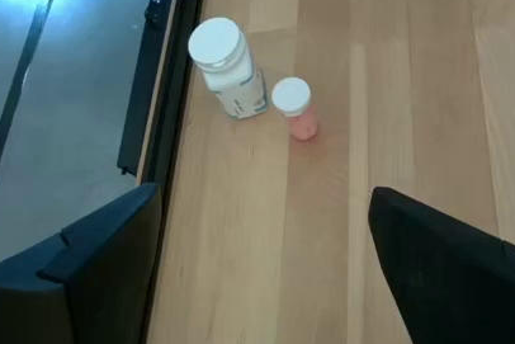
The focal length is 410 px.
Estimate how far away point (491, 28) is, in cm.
31.6
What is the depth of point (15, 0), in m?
1.98
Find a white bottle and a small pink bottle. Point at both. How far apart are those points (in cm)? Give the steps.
White bottle: pixel (218, 46), depth ≈ 29.0 cm
Small pink bottle: pixel (292, 90), depth ≈ 28.2 cm
Difference in the image plane ≈ 6.0 cm
Depth difference = 29.0 − 28.2 = 0.8 cm
Straight-line distance = √(difference in the image plane² + depth difference²) = √(6.0² + 0.8²) = 6.1 cm
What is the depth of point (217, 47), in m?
0.29
